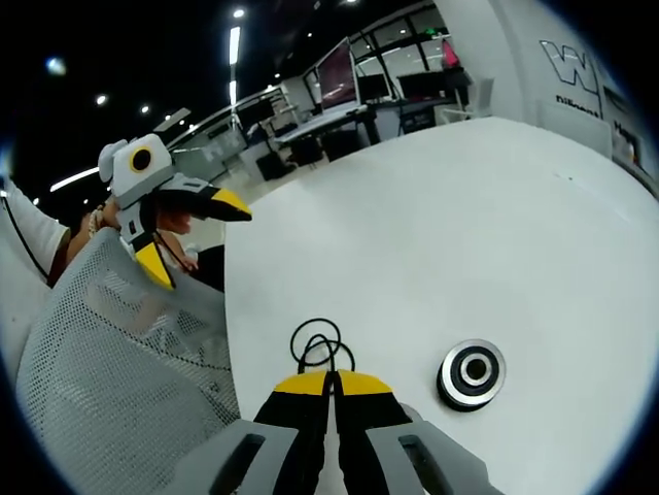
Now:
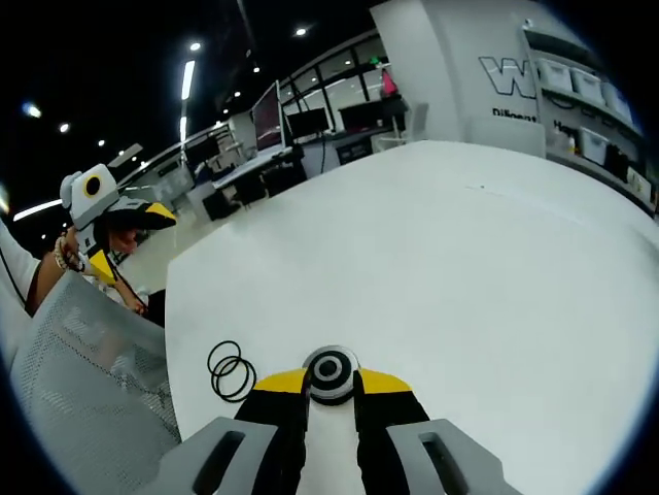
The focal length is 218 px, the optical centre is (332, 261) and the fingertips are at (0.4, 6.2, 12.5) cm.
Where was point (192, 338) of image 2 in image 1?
[252, 305]
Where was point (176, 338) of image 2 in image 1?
[238, 310]
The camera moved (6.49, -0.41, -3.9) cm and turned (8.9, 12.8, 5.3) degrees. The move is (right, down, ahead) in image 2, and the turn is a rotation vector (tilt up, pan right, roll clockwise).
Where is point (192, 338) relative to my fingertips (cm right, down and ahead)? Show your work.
Match in image 1: (252, 305)
Lens distortion: too large to triangulate
Depth ~ 21.5 cm
Right of the camera ~ -17.3 cm
Down from the camera ~ 9.5 cm
Offset = (right, down, depth) - fingertips = (-17.3, 9.5, 21.5) - (0.4, 6.2, 12.5) = (-17.7, 3.3, 9.0) cm
Between the fingers? no
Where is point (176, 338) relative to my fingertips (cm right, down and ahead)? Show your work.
Match in image 1: (238, 310)
Lens distortion: too large to triangulate
Depth ~ 22.0 cm
Right of the camera ~ -20.6 cm
Down from the camera ~ 10.2 cm
Offset = (right, down, depth) - fingertips = (-20.6, 10.2, 22.0) - (0.4, 6.2, 12.5) = (-21.0, 4.0, 9.5) cm
Between the fingers? no
